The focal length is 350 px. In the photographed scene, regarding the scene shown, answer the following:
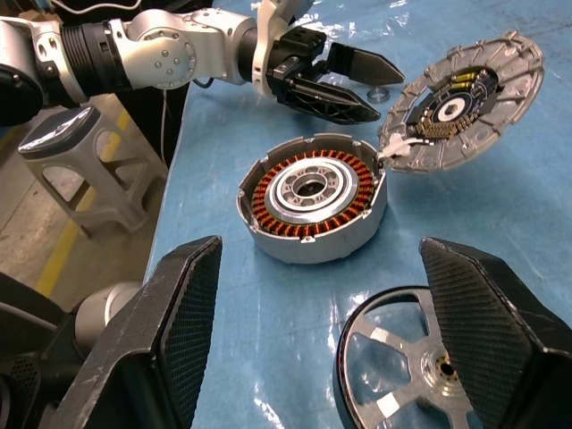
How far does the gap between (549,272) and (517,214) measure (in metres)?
0.040

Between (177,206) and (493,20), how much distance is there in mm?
390

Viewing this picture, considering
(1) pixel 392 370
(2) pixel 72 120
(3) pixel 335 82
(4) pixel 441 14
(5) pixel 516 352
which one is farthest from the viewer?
(2) pixel 72 120

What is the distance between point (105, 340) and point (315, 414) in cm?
14.3

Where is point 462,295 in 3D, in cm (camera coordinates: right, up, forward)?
(4.2, -1.8, 8.2)

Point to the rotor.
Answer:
(407, 366)

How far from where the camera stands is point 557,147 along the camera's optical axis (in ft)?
0.762

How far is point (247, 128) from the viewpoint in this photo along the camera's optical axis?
13.99 inches

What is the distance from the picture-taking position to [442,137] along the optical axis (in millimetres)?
193

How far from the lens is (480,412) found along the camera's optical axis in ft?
0.245

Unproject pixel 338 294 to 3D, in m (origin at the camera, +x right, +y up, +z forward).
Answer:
(0.033, -0.046, 0.210)

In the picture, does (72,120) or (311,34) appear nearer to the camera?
(311,34)

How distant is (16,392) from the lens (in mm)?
264

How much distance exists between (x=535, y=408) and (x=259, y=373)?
6.07 inches

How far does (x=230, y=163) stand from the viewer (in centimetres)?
32.6

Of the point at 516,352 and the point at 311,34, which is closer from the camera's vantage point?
the point at 516,352

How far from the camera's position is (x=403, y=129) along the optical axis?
21.9cm

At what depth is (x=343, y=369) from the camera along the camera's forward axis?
0.457 ft
